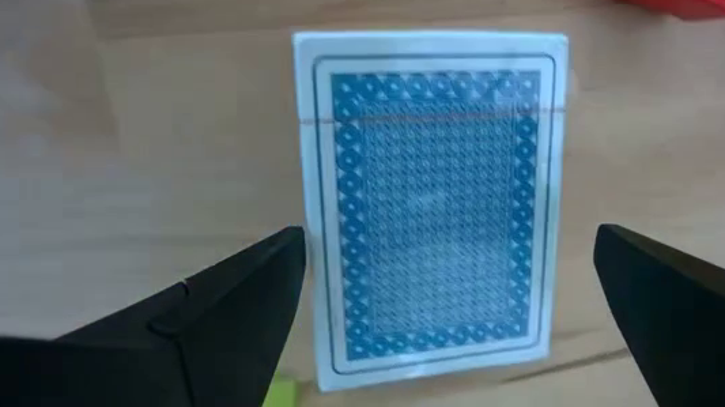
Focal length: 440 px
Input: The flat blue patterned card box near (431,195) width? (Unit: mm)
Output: 66
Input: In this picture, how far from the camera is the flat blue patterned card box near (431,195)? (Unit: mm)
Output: 110
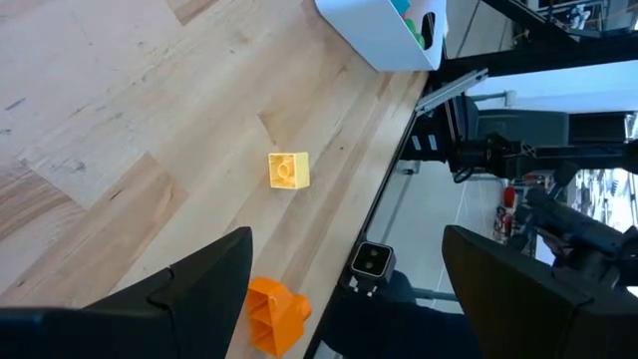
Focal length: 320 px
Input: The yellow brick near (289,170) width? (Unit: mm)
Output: 39
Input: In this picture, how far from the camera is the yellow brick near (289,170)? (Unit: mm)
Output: 289
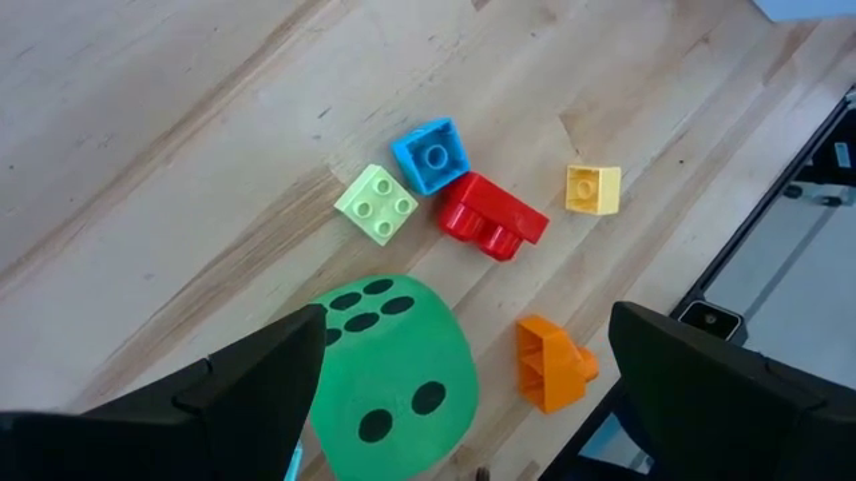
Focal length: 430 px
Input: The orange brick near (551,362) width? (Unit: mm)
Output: 66
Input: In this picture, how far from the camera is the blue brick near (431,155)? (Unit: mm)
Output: 246
